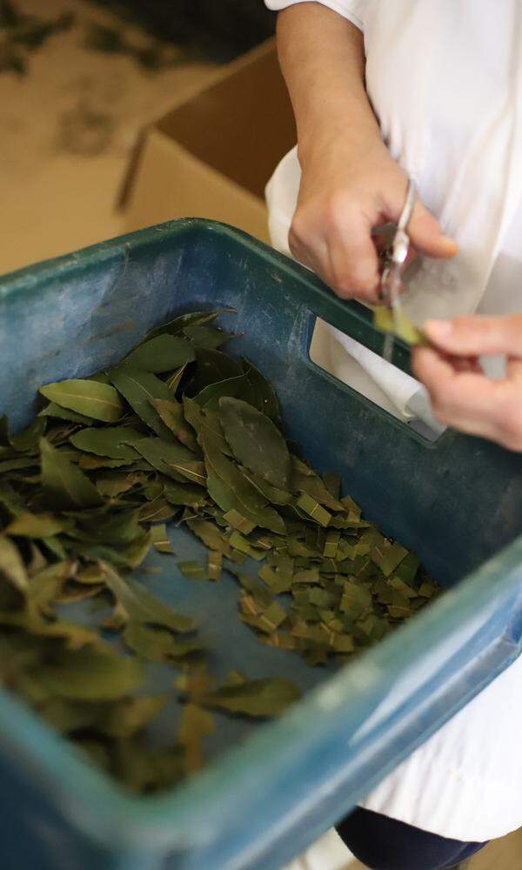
**Question:** distance camera the scissors
[centimetres] Reply in plain English.
**Answer:** The camera is 115 cm from the scissors.

**Question:** depth from camera for the green leaf at (90, 674)
[centimetres] Reply in plain English.
**Answer:** Around 95 cm.

**Question:** How much further from the lens than the surface at (402, 740) is the surface at (401, 473) in centimetres? Reply in plain English.
**Answer:** Depth difference is 17 cm.

**Question:** I'm trying to figure out if the surface at (242, 333) or the surface at (23, 612) is closer to the camera. Which? Reply in plain English.
**Answer:** Should be the surface at (23, 612).

